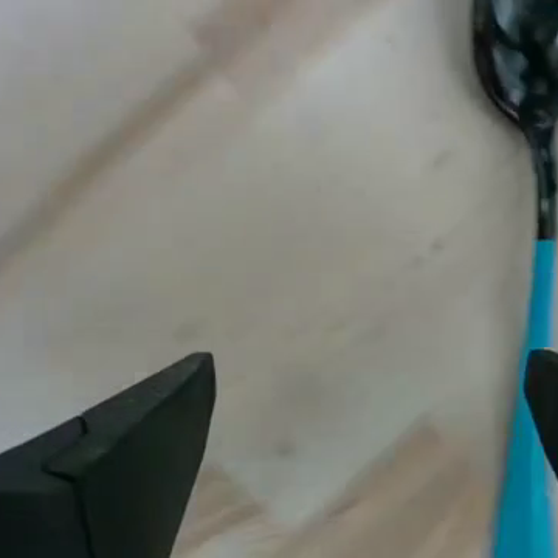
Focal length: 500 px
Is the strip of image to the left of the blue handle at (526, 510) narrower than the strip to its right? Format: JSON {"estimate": "no"}
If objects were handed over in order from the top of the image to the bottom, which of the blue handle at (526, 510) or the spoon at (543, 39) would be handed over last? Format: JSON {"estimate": "the blue handle"}
